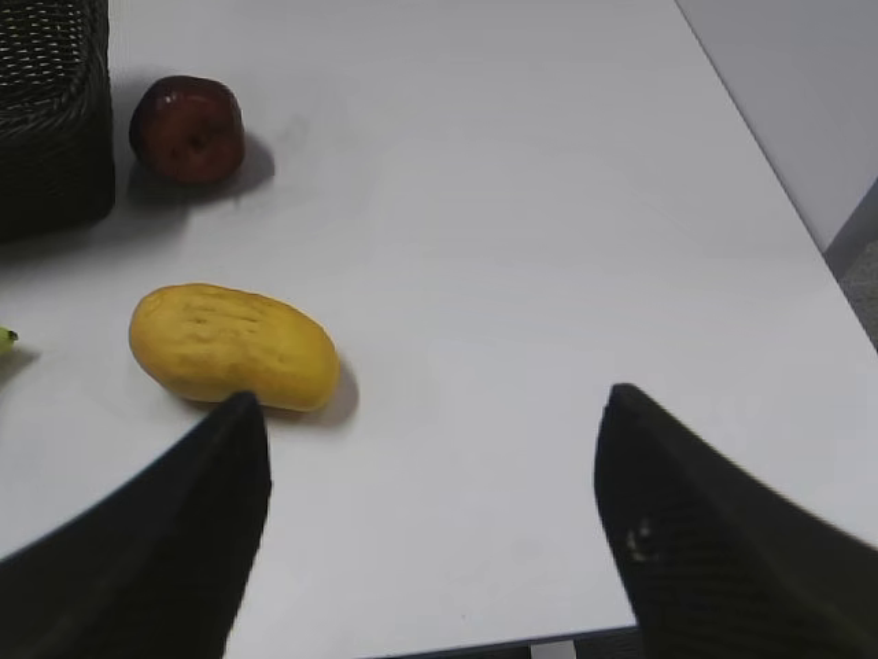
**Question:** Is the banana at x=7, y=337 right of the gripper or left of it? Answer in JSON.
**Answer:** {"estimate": "left"}

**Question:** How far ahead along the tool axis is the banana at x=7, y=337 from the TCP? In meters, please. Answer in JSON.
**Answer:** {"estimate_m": 0.239}

